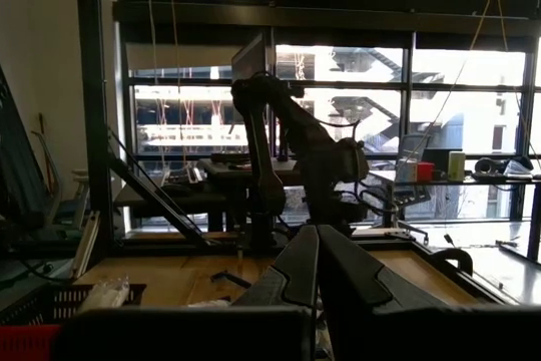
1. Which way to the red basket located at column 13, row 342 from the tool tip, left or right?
For the red basket located at column 13, row 342, it's left.
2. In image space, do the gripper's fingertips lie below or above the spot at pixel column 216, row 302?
In the shot, the gripper's fingertips are above the spot at pixel column 216, row 302.
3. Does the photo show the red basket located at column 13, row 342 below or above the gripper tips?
In the photo, the red basket located at column 13, row 342 is below the gripper tips.
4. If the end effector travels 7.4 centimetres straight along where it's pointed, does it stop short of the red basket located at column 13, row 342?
yes
